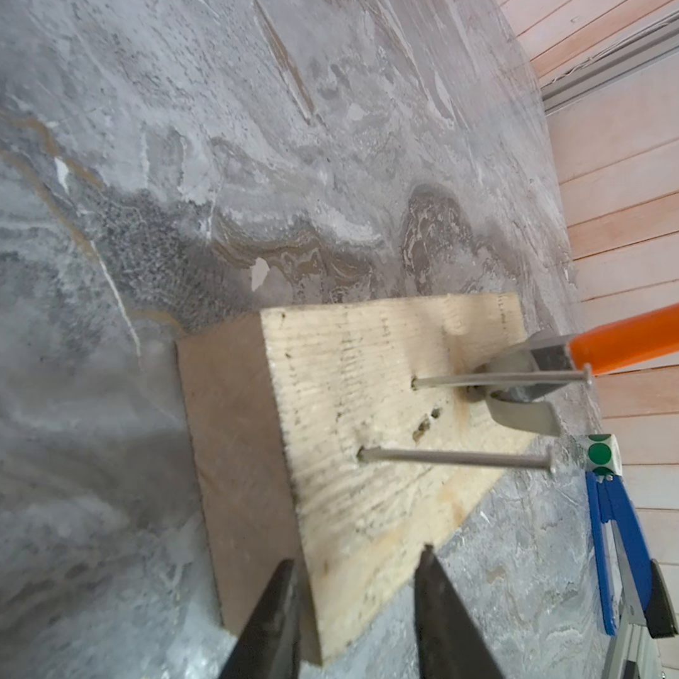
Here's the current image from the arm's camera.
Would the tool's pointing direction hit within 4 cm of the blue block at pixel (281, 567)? no blue block in this image
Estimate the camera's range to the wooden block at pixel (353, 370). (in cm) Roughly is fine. approximately 12 cm
